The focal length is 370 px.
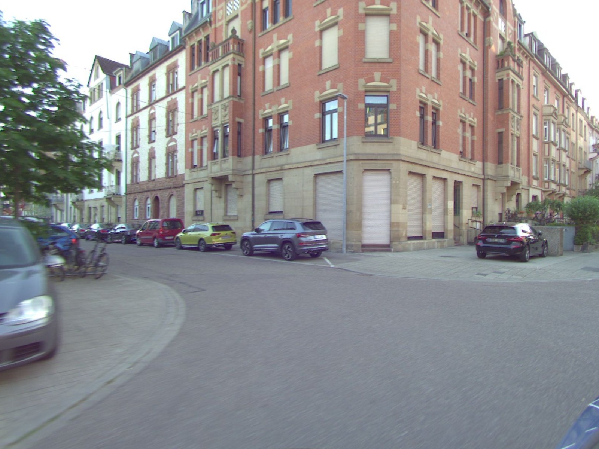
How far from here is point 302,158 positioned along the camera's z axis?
782 inches

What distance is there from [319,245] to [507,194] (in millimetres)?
18677

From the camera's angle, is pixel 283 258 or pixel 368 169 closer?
pixel 283 258

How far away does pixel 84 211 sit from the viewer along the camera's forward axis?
150 ft

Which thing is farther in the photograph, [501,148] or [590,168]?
[590,168]

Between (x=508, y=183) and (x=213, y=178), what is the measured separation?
19.7 metres

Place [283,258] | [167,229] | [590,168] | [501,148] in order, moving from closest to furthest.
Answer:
[283,258] < [167,229] < [501,148] < [590,168]

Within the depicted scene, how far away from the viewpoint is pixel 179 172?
2936 cm

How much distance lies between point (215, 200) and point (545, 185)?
29322 mm

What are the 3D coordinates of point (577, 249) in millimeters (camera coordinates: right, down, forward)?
(14052, 1204, 18662)

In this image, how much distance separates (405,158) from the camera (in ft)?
57.9

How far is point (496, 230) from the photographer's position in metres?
14.2

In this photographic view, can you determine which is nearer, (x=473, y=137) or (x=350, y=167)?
(x=350, y=167)

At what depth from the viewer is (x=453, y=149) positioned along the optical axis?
21269 mm

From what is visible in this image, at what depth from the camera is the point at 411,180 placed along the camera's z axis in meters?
18.5

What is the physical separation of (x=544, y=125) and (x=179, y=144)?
3259cm

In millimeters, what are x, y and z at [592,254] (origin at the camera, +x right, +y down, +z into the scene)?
(12993, 1285, 16369)

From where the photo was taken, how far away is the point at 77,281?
9177 mm

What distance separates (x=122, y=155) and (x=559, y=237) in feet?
121

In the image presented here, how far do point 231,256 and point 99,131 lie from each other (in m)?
33.8

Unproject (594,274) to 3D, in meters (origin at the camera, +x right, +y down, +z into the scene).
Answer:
(8.76, 1.43, 11.00)

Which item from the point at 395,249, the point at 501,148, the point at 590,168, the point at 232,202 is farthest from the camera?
the point at 590,168

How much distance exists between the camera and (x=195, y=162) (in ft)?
91.9
